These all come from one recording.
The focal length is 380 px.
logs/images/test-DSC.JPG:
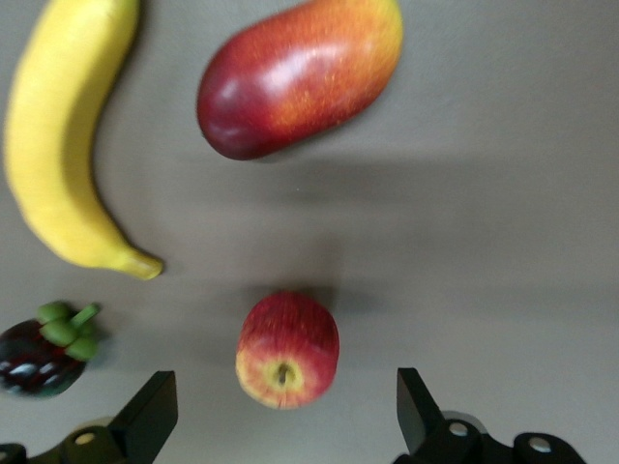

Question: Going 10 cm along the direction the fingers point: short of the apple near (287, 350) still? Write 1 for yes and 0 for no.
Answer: 0

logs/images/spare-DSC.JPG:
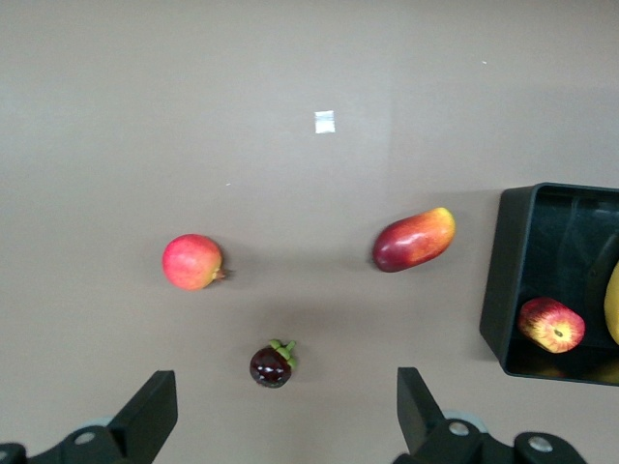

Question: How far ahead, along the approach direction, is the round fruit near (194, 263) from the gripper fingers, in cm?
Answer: 33.0

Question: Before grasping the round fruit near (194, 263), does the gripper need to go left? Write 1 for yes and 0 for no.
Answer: 1

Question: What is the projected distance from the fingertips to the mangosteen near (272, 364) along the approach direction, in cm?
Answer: 35.2

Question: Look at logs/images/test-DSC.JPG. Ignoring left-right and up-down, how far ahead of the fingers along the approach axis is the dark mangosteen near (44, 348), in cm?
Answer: 9.6

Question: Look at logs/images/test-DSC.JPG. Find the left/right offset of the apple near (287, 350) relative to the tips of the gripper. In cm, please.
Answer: left by 0.5

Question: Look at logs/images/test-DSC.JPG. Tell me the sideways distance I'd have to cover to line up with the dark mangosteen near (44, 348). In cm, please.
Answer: left by 17.9

